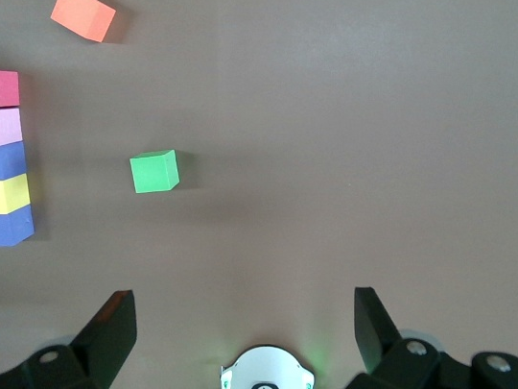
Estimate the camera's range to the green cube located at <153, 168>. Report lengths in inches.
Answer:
About 24.4in from the camera.
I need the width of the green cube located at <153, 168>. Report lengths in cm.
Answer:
Somewhere near 7.3cm.
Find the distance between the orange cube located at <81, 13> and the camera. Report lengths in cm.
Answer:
57.6cm from the camera.
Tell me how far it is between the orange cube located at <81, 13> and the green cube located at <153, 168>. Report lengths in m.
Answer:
Around 0.267m, point to point.
